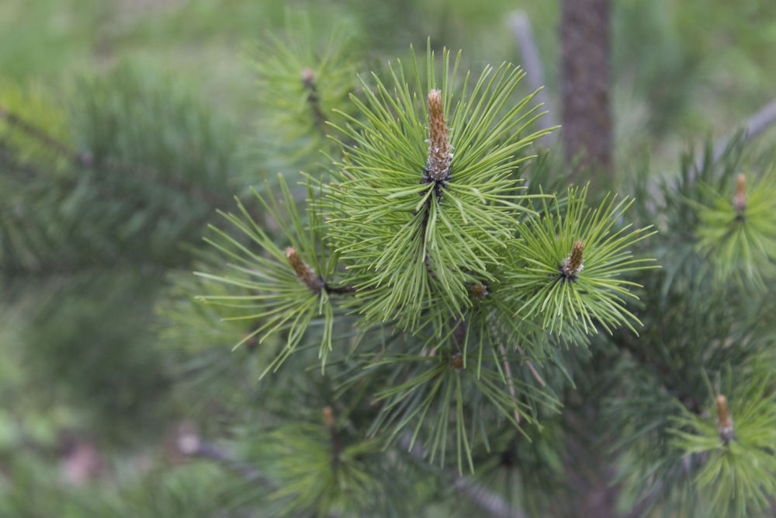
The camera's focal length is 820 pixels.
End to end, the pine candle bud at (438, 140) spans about 4 centimeters.
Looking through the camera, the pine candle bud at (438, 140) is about 40 centimeters away.
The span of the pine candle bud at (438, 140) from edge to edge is 1 centimeter.
